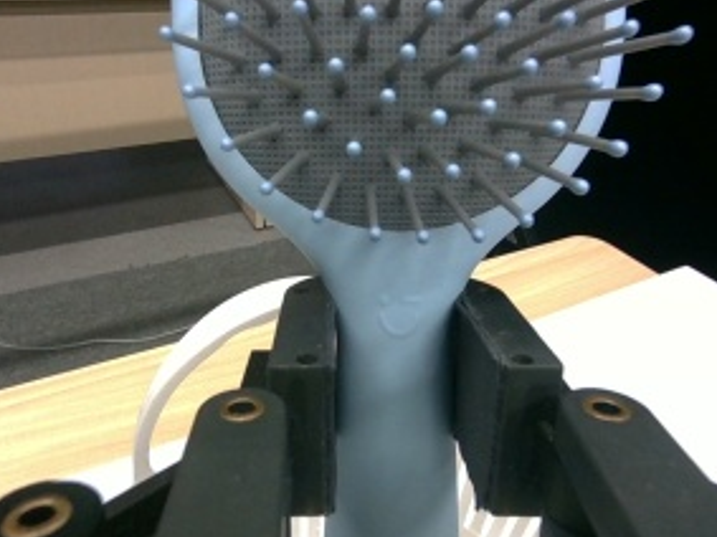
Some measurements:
<question>Does the hairbrush at 393,348 appear closer to the camera than the point at 708,431 in this picture? Yes or no?</question>
<answer>Yes.</answer>
<question>I want to know how far the point at 26,67 is from the camera. In cm, please.</question>
<answer>Approx. 139.7 cm.</answer>
<question>depth of the point at 500,396
In cm, please.</question>
<answer>Approx. 7.6 cm.</answer>
<question>So how far away from us is the point at 373,122 in this picture, in cm?</question>
<answer>Approx. 8.2 cm.</answer>
<question>How far back from the lens is the point at 523,183, in cm?</question>
<answer>Approx. 8.5 cm.</answer>
